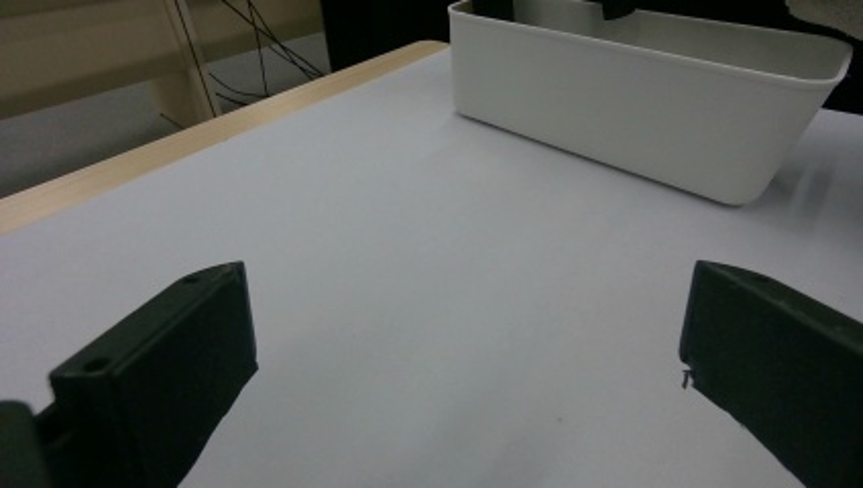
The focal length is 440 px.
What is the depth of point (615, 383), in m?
0.21
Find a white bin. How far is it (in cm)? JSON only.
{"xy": [678, 96], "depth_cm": 29.3}
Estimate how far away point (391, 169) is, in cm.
36.1
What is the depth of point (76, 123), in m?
1.83
